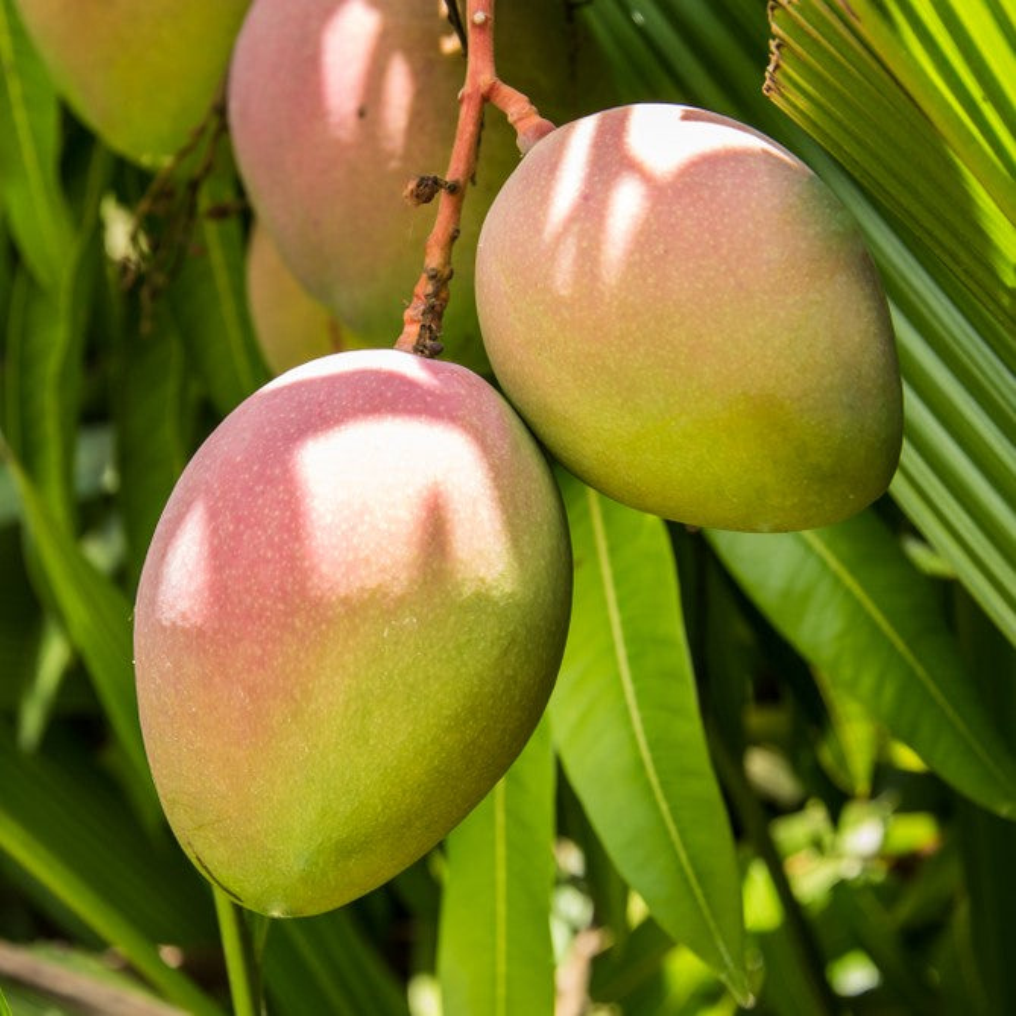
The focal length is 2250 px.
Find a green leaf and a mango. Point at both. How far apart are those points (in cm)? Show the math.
Green leaf: pixel (646, 729), depth: about 56.9 cm
Mango: pixel (345, 623), depth: about 40.5 cm
Offset across the image: about 7.3 cm
Depth offset = 56.9 - 40.5 = 16.4 cm
Distance = sqrt(offset across the image^2 + depth offset^2) = sqrt(7.3^2 + 16.4^2) = 18.0 cm
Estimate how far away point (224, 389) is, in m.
0.724
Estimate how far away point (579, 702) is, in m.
0.579
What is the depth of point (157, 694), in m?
0.421
